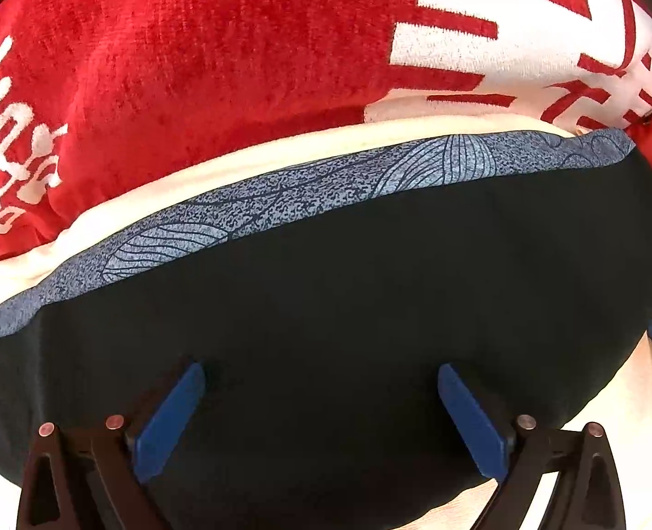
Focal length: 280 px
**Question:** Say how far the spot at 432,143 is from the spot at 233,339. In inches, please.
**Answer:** Roughly 6.5 inches

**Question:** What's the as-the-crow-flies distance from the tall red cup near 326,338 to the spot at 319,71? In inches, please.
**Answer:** Tall red cup not found

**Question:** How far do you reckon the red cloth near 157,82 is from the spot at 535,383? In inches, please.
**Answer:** Roughly 9.9 inches

